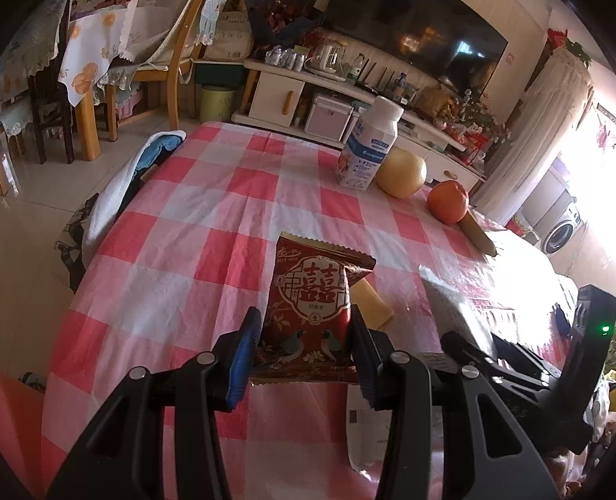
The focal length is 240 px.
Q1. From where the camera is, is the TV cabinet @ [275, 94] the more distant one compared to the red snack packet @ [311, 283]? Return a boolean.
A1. true

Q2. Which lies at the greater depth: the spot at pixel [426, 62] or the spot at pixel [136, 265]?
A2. the spot at pixel [426, 62]

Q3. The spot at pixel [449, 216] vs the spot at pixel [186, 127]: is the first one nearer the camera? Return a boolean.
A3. true

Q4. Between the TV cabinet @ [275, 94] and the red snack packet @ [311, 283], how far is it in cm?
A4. 128.9 centimeters

